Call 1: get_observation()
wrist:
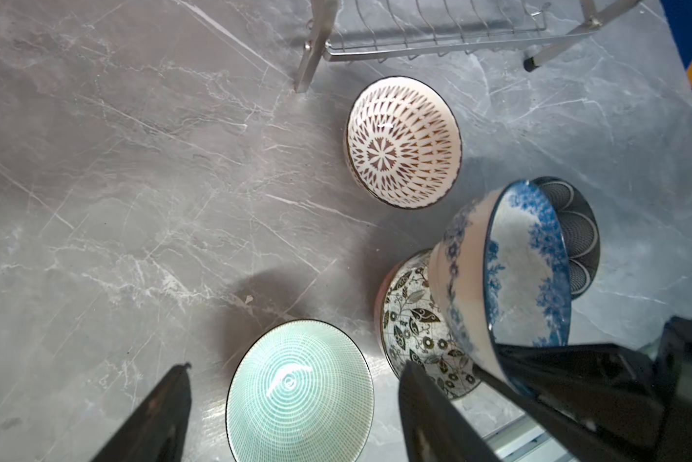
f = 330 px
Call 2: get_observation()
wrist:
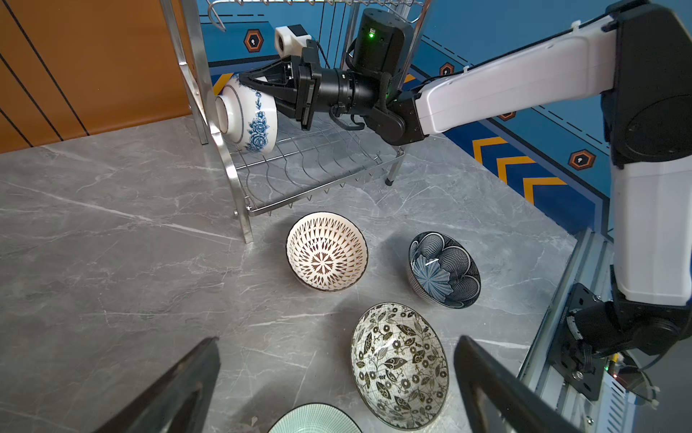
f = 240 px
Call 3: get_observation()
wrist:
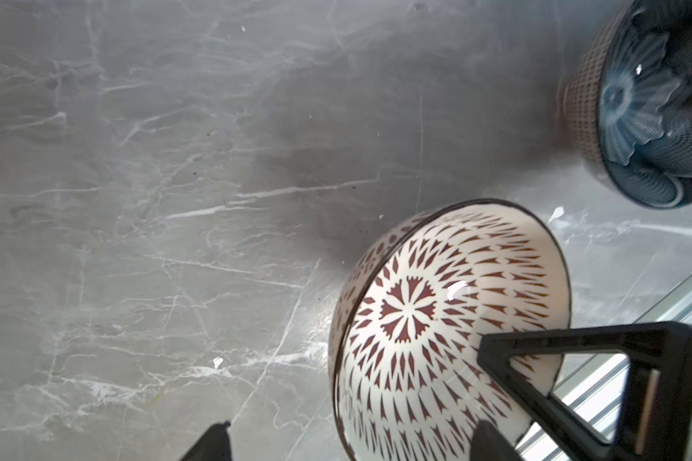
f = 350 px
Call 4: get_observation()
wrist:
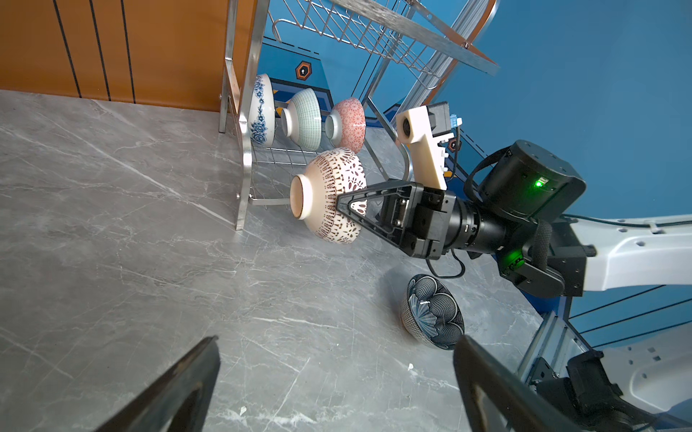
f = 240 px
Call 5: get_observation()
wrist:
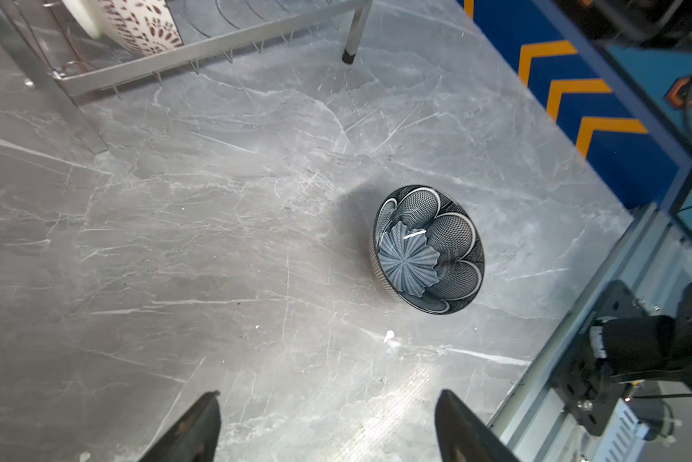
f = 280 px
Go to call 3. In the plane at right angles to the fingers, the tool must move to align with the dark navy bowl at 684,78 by 20.0 cm right and 7.6 cm up.
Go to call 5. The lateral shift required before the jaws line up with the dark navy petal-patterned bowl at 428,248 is 10.7 cm right.
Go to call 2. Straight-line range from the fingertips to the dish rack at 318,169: 42.8 cm.
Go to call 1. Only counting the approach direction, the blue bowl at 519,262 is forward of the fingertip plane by 13.0 cm.
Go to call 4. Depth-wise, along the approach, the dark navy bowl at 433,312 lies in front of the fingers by 25.4 cm.
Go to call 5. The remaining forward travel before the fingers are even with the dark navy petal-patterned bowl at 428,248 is 20.9 cm.
